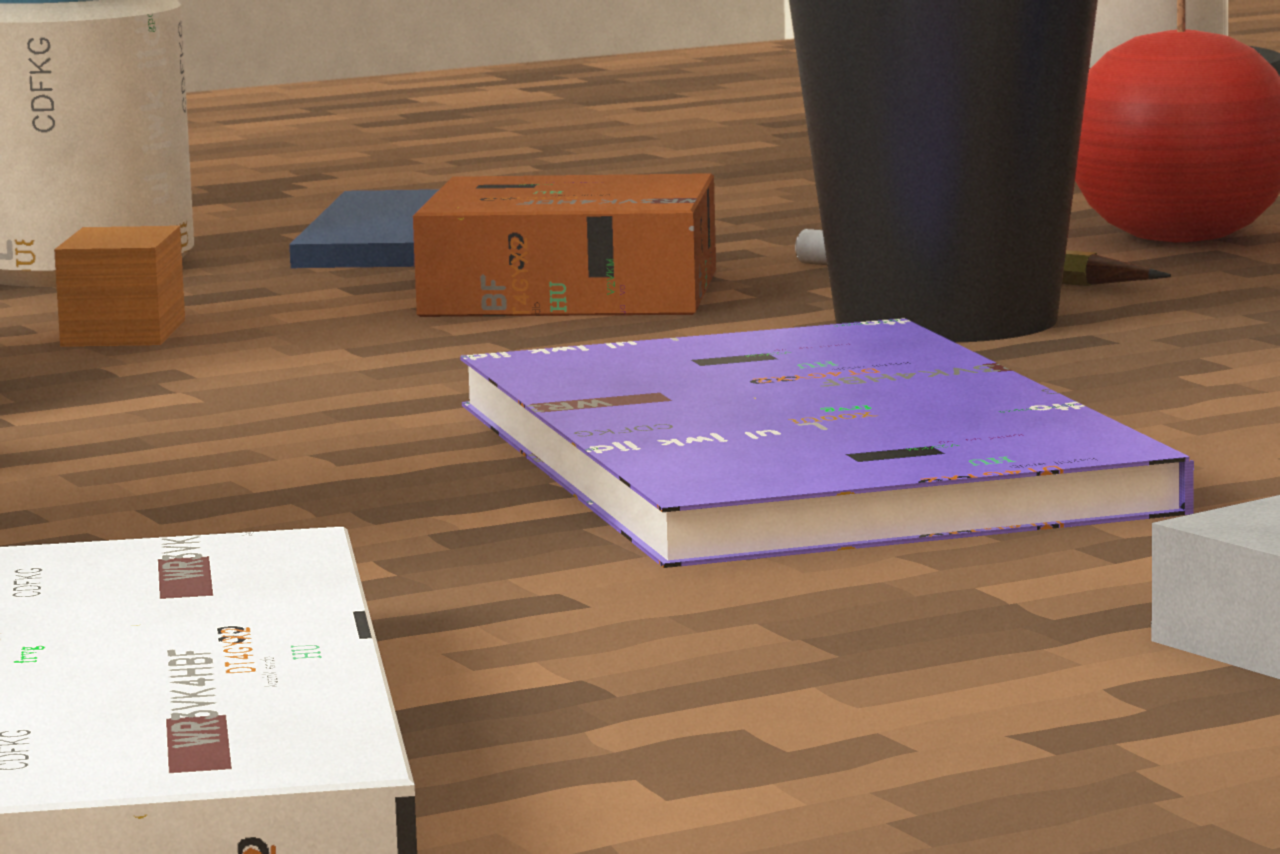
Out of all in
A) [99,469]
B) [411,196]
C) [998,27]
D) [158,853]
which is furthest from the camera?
[411,196]

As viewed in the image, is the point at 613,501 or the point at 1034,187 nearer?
the point at 613,501

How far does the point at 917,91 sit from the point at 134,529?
26.2cm

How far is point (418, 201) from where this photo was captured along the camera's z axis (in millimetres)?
1191

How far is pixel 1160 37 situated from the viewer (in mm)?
1104

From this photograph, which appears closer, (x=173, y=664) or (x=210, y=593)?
(x=173, y=664)

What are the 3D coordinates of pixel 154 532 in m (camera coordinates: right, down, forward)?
(-0.104, 0.023, 0.797)

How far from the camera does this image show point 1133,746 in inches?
24.76

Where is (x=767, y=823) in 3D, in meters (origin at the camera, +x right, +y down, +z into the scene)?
(0.020, 0.064, 0.594)

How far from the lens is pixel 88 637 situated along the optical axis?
63.9 centimetres

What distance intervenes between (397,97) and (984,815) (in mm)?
949

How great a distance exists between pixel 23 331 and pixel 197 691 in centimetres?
44.1

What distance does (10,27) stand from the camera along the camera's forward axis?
107.6cm

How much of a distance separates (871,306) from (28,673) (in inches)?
15.98

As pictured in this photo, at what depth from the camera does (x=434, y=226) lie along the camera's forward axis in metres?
1.027

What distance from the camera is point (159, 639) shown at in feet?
2.088

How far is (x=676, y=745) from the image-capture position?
2.089ft
